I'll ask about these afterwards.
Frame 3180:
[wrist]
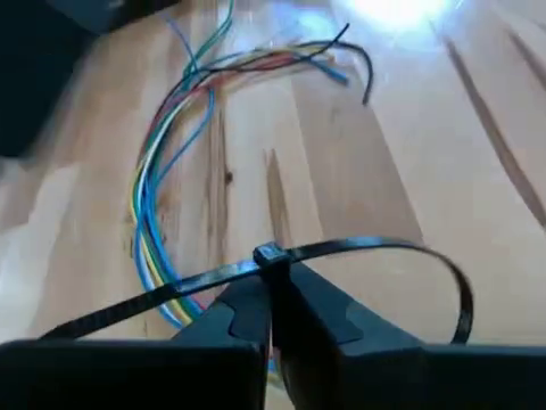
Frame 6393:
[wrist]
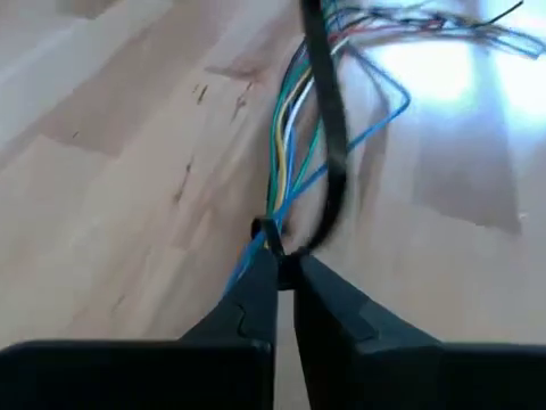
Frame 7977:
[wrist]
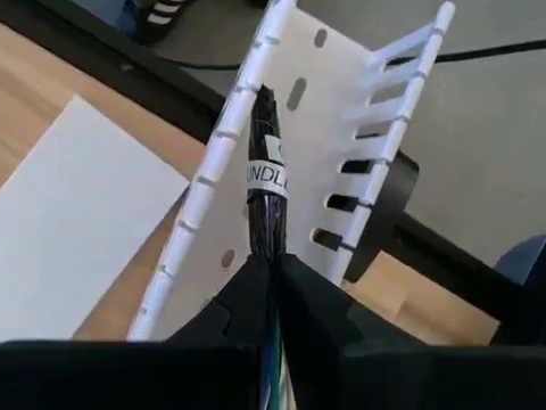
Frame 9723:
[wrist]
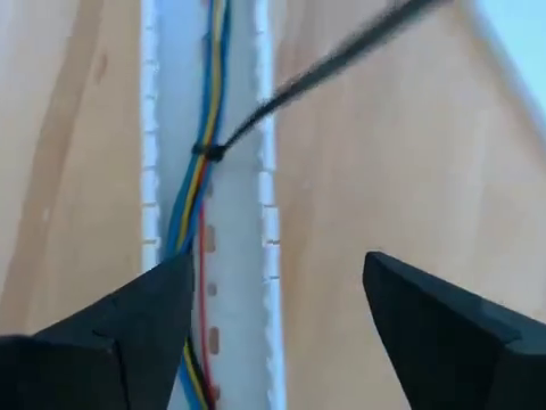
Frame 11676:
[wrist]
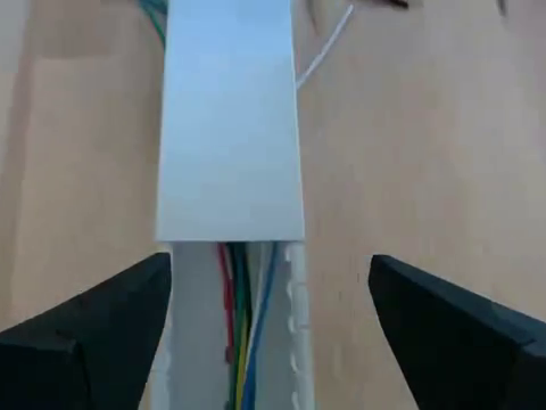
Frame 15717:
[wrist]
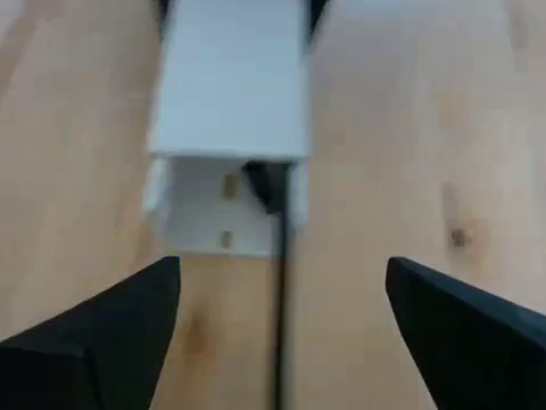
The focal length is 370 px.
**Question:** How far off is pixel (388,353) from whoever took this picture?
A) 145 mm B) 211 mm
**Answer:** A

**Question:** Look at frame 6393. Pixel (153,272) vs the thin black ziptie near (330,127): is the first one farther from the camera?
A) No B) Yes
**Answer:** A

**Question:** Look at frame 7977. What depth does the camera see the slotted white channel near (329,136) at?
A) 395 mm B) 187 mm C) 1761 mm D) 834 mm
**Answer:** B

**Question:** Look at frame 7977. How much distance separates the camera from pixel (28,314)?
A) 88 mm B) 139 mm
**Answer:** B

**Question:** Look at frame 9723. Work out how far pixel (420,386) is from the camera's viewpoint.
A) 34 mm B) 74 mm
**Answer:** B

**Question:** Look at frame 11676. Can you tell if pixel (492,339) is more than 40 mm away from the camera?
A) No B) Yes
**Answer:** B

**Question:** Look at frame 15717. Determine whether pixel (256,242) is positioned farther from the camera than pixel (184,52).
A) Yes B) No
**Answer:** A

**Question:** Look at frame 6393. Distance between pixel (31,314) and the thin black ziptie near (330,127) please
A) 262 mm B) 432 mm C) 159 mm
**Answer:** C

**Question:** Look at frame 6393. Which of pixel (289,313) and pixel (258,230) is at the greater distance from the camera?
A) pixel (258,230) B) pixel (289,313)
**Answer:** A

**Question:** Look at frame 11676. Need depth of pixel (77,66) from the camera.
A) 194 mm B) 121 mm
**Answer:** A

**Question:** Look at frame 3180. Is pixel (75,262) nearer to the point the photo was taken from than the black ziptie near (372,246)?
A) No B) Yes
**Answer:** A

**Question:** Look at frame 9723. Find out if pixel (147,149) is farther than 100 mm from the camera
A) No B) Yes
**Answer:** B

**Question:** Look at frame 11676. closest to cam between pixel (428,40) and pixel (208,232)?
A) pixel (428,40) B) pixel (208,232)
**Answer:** B

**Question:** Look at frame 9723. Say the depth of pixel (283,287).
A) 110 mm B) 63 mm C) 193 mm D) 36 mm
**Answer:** C

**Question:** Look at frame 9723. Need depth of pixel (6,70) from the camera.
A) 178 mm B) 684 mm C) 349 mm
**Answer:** A

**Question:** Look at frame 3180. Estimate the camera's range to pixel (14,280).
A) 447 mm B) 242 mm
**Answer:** B

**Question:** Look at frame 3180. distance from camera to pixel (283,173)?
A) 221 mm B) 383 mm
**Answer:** A

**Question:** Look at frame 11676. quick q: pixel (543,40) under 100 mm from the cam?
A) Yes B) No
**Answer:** B

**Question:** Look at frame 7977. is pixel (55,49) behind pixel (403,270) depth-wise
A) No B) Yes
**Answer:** A

